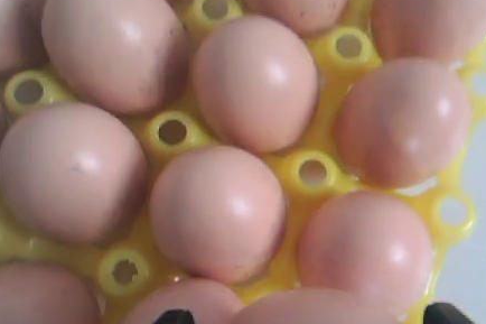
1. How far is the seated eggs located at x=218, y=210 from me, looking through this camera?
A: 3 inches
B: 6 inches
C: 2 inches
B
2. Can you tell whether the seated eggs located at x=218, y=210 is broader than 1.1 inches?
A: Yes
B: No
A
